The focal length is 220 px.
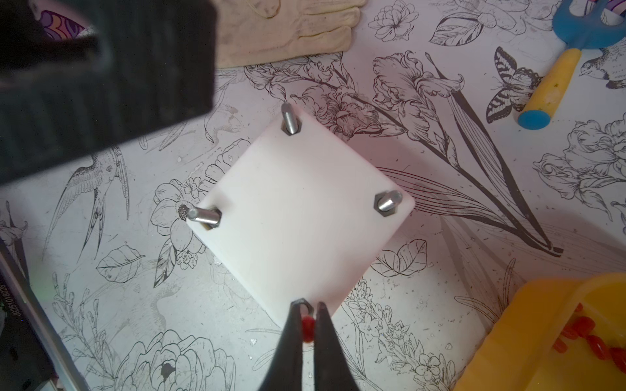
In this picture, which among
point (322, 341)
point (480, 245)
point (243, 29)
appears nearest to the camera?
point (322, 341)

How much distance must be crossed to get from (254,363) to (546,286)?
0.273 metres

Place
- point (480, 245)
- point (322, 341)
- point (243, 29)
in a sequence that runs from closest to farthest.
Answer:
point (322, 341), point (480, 245), point (243, 29)

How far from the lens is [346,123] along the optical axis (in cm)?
26.7

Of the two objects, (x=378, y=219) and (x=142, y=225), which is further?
(x=142, y=225)

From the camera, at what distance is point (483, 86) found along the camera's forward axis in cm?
26.2

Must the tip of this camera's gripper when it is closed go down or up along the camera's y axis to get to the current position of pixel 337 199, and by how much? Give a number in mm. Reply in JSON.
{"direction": "up", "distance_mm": 46}

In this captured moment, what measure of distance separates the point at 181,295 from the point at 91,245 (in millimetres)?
131

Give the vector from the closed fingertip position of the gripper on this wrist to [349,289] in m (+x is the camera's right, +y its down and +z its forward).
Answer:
(0.024, 0.002, 0.033)

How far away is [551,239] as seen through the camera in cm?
22.3

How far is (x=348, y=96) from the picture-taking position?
0.274m

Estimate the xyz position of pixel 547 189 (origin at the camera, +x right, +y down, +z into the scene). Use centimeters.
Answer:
(25.5, -0.2, 23.3)

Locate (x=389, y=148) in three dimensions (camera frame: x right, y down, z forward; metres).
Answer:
(0.096, -0.047, 0.257)

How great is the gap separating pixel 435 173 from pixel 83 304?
422mm

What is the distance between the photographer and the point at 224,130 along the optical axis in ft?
0.915

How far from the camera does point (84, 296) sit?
9.98 inches

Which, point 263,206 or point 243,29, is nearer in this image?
point 263,206

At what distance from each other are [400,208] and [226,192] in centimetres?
11.1

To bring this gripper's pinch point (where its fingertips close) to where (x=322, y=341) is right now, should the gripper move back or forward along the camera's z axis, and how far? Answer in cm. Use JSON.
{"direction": "back", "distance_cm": 2.3}

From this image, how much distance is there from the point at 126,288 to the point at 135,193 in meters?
0.104

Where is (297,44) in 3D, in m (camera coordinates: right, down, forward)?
(-0.012, -0.177, 0.284)

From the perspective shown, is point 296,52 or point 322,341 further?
point 296,52

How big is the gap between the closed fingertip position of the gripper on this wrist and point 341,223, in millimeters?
56

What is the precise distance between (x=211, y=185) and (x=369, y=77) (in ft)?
0.765

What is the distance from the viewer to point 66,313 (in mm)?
252

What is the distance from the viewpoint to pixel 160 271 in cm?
25.1

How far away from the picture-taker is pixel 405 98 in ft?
0.877
